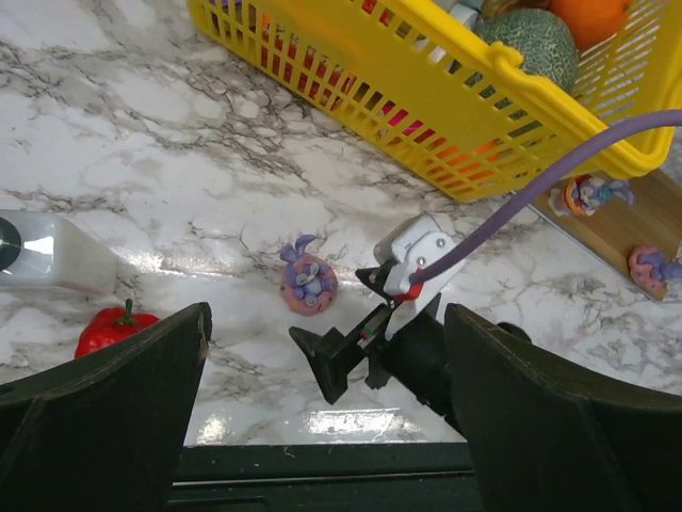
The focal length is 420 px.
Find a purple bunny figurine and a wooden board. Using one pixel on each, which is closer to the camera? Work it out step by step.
Purple bunny figurine: pixel (309, 277), depth: about 42.1 cm
Wooden board: pixel (616, 228), depth: about 59.4 cm
Compare the depths: 42.1 < 59.4
Closer: purple bunny figurine
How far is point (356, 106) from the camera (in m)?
0.438
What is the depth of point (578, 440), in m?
0.066
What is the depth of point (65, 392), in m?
0.075
